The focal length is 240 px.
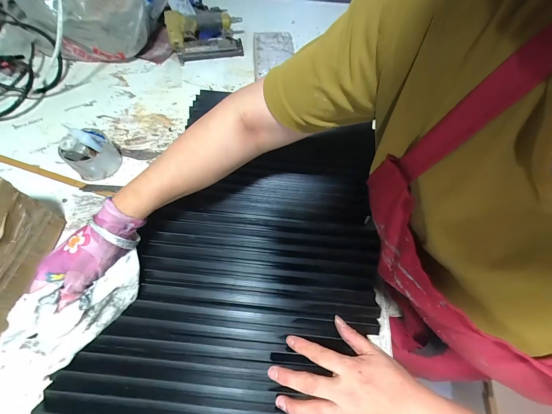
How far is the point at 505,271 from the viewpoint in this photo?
16.7 cm

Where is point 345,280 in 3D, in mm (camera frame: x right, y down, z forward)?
(98, 104, 345)

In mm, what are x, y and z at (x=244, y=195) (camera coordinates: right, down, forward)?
(-54, -20, 423)

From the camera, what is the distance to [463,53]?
0.521ft

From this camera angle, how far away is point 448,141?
0.188 metres

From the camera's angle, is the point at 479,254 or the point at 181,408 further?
the point at 181,408

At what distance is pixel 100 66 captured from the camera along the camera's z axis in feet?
2.150

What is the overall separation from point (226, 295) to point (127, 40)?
699 millimetres

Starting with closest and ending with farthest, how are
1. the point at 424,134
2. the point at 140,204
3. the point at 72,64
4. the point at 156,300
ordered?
the point at 424,134 < the point at 140,204 < the point at 156,300 < the point at 72,64

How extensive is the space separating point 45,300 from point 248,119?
0.985 feet

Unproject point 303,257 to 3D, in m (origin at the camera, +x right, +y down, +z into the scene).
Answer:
(0.041, 0.074, 0.359)

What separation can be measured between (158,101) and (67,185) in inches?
11.04

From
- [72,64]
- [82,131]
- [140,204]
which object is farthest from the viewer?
[72,64]

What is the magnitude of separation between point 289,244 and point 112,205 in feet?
0.772

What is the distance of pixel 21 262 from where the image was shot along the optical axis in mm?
346

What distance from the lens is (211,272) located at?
1.137ft

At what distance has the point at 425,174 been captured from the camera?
211 millimetres

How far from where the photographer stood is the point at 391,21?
17.3cm

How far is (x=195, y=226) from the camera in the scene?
376 millimetres

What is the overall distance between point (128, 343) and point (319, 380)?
0.231 meters

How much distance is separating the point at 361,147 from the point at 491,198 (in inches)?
11.31

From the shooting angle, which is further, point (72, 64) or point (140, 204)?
point (72, 64)

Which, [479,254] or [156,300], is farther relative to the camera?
[156,300]
